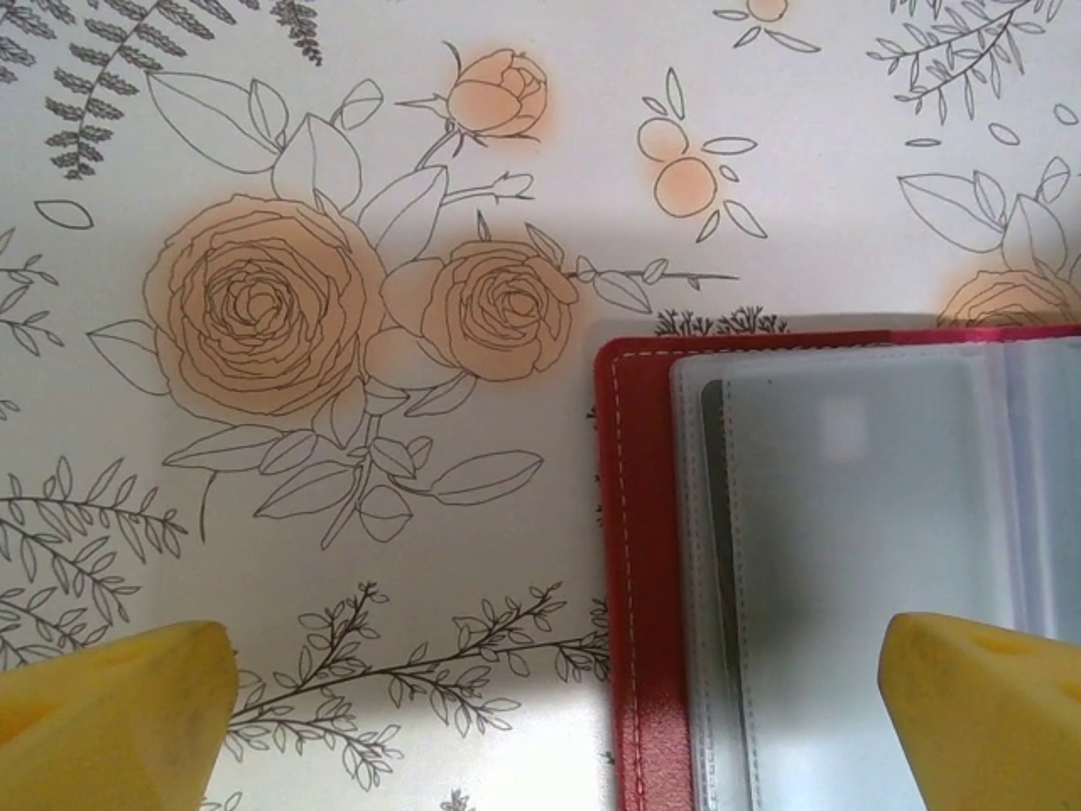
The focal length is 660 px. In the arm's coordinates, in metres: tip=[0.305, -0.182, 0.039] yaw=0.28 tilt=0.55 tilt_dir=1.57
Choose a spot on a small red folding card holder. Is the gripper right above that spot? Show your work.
Small red folding card holder: at (639, 499)
Where the gripper would land: (534, 607)
Offset right in the picture ≈ 0.019 m
Offset up in the picture ≈ 0.019 m
Picture right, in the arm's axes = (cos(yaw), sin(yaw)) = (cos(0.28), sin(0.28)) = (0.961, 0.276)
Picture up, in the arm's axes = (-sin(yaw), cos(yaw)) = (-0.276, 0.961)
Move = offset right × picture right + offset up × picture up = 0.019 × (0.961, 0.276) + 0.019 × (-0.276, 0.961) = (0.013, 0.024) m
Target = tip + move = (0.305, -0.182) + (0.013, 0.024) = (0.318, -0.158) m
Distance to move = √(0.013² + 0.024²) = 0.027 m
Lined up (within 0.02 m)? 0.027 ≥ 0.02, so no
